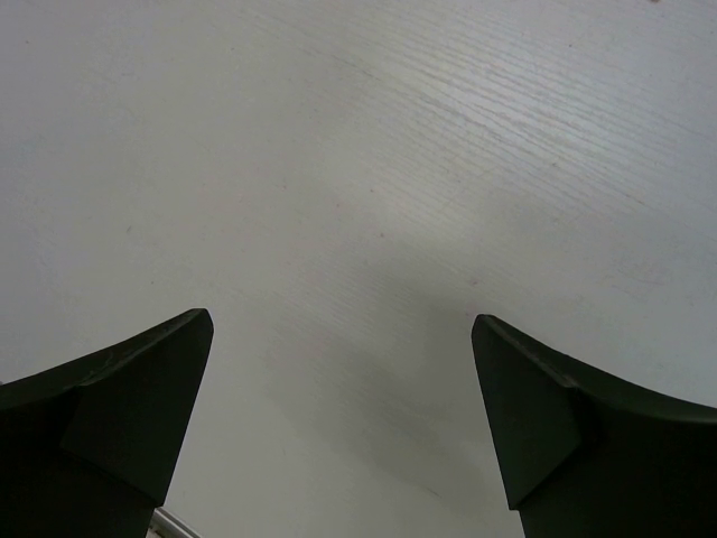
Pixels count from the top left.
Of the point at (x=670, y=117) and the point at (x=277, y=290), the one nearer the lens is the point at (x=670, y=117).
